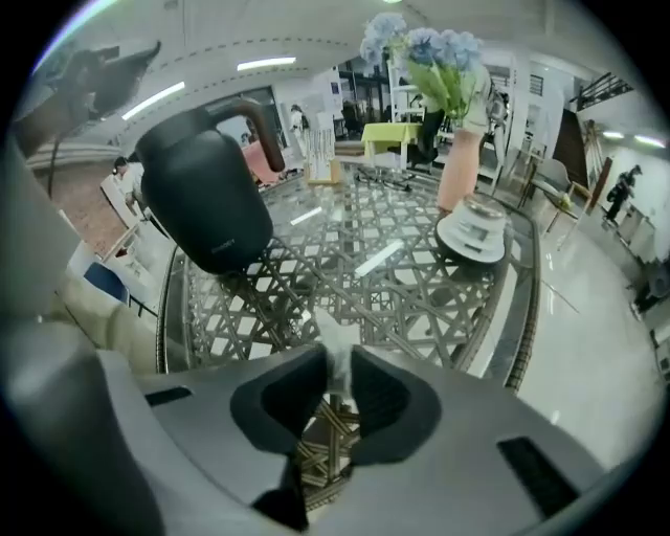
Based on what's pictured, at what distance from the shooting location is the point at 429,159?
1.51 metres

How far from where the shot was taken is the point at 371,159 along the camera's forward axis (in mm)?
1869

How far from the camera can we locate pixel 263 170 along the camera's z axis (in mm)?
1648

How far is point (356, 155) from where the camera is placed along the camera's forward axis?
3.36m

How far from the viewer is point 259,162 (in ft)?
5.05

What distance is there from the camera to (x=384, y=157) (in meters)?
2.50

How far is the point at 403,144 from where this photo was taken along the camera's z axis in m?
1.40
